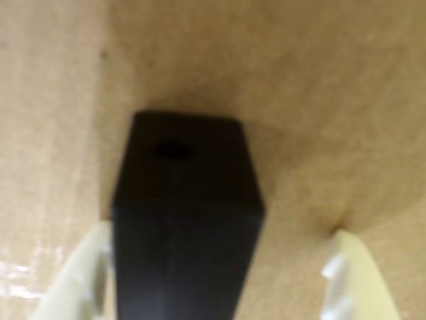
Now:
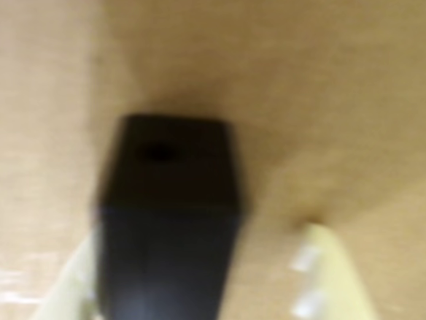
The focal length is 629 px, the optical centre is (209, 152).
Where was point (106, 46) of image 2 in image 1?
[112, 41]
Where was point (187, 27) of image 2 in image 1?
[198, 22]
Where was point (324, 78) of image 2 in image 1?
[342, 78]
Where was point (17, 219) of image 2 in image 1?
[23, 214]
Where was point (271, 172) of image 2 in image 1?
[284, 173]
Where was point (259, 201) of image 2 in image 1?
[271, 202]
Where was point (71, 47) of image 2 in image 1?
[77, 42]
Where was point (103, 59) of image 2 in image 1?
[109, 54]
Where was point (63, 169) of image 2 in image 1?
[70, 165]
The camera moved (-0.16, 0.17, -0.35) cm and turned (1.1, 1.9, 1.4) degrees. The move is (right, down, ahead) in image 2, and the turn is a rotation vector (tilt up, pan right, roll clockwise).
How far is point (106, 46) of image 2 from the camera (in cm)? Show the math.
Match in image 1: (112, 41)
Lens distortion: small
With the camera's turn undone = (112, 41) rotated by (-1.1, -1.9, -1.4) degrees = (88, 55)
Shift in x = 88 − 106 = -18 px
Pixels from centre = 88 − 209 = -121 px
Depth = (focal length × move right − pixels from centre × move ahead) / shift = (629 × (-0.16) − (-121) × (-0.35)) / (-18) = (-100.64 − 42.35) / (-18) = -142.99 / (-18) = 7.9 cm
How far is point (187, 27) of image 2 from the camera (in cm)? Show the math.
Match in image 1: (198, 22)
Lens distortion: small
With the camera's turn undone = (198, 22) rotated by (-1.1, -1.9, -1.4) degrees = (174, 35)
Shift in x = 174 − 187 = -13 px
Pixels from centre = 174 − 209 = -35 px
Depth = (focal length × move right − pixels from centre × move ahead) / shift = (629 × (-0.16) − (-35) × (-0.35)) / (-13) = (-100.64 − 12.25) / (-13) = -112.89 / (-13) = 8.7 cm
